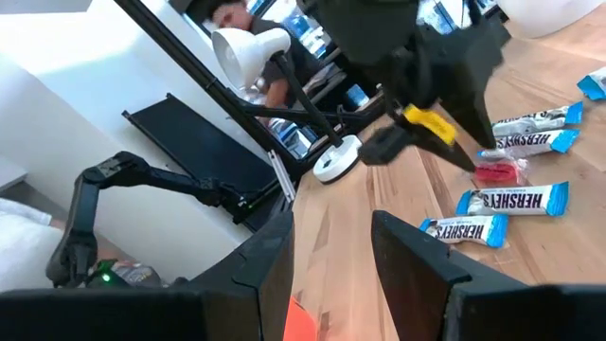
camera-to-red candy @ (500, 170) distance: 321 mm
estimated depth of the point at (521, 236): 262 mm
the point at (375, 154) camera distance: 277 mm
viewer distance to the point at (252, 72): 607 mm
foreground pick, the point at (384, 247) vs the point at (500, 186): The point at (384, 247)
